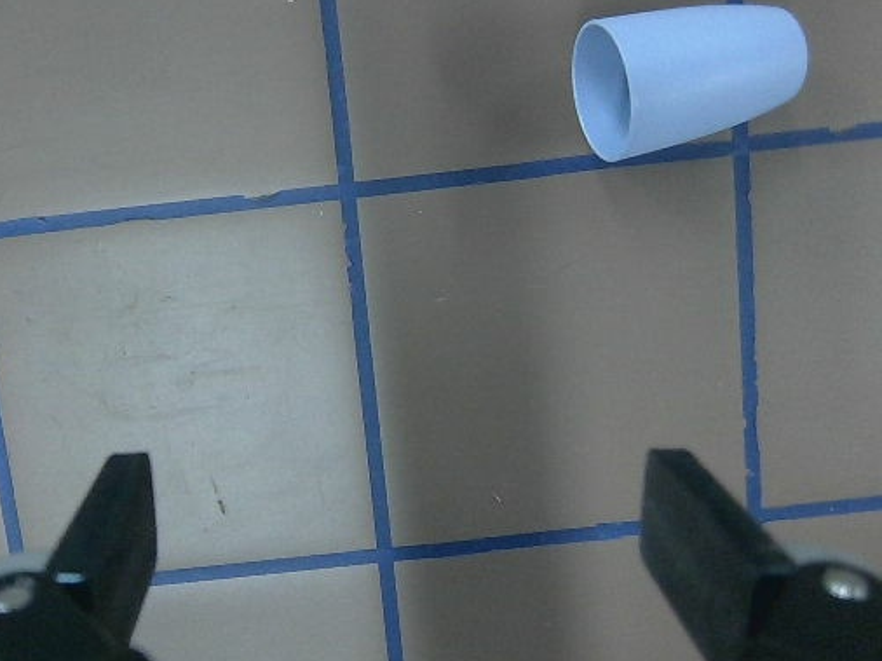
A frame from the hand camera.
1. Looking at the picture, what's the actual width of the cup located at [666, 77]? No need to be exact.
approximately 3 in
